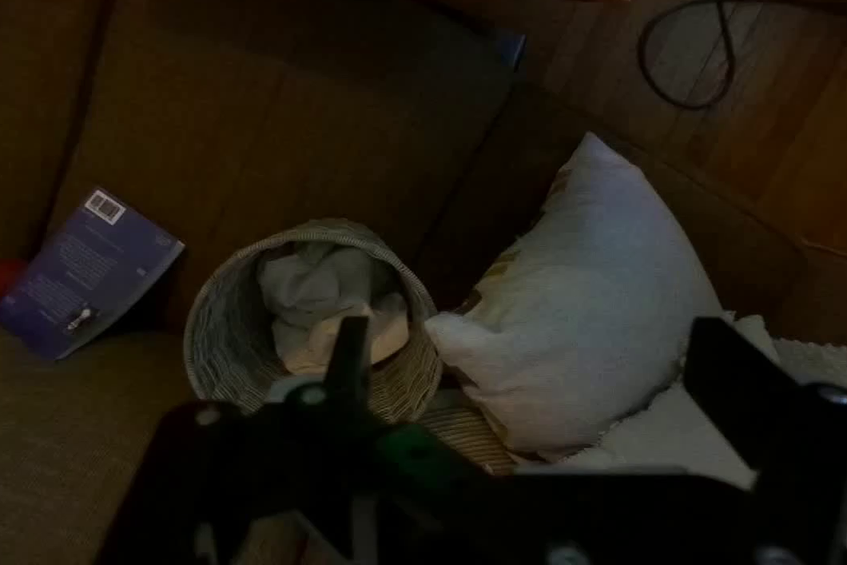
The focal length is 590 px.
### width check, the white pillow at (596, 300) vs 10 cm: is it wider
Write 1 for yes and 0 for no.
1

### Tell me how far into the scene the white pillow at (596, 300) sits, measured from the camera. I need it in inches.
26 in

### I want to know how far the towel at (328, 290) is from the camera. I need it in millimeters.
780 mm

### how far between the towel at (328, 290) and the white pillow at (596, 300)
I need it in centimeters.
34 cm

